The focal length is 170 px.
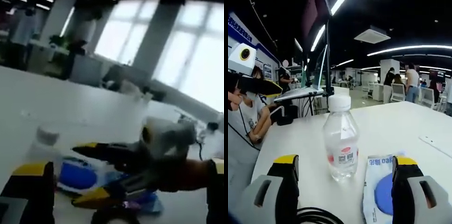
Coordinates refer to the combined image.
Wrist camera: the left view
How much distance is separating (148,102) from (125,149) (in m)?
1.29

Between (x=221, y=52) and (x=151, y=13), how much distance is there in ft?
6.20

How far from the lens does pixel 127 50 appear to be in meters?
3.65

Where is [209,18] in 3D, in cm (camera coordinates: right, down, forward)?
(166.8, -157.6, 216.2)

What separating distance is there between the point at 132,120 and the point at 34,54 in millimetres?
2631

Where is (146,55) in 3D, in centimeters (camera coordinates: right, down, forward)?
(70.6, -115.0, 319.6)

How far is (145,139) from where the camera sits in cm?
25.7

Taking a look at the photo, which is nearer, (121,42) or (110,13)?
(121,42)

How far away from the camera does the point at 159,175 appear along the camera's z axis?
0.23 meters

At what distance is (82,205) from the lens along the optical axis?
196mm

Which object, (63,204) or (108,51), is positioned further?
(108,51)

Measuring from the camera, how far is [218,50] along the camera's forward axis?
2.09 metres

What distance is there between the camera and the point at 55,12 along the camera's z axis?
4.49 metres

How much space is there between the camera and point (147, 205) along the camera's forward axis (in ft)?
1.11

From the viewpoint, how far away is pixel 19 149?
0.37 meters

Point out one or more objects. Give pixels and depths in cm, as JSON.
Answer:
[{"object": "packet", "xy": [74, 175], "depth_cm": 36.5}, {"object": "bottle", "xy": [45, 142], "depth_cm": 19.8}]

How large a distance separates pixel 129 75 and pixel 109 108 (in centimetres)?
195.4

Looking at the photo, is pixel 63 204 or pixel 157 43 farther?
pixel 157 43
